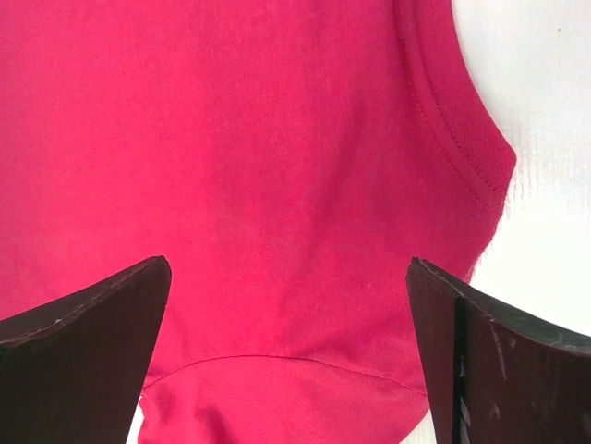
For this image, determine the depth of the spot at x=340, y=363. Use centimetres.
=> approximately 23.6 centimetres
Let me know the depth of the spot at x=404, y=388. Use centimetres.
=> approximately 22.4 centimetres
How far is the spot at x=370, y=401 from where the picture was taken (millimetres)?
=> approximately 233 millimetres
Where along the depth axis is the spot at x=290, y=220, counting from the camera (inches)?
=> approximately 9.2 inches
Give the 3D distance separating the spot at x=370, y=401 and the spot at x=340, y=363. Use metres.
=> approximately 0.029 metres
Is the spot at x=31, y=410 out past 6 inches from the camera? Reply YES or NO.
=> NO
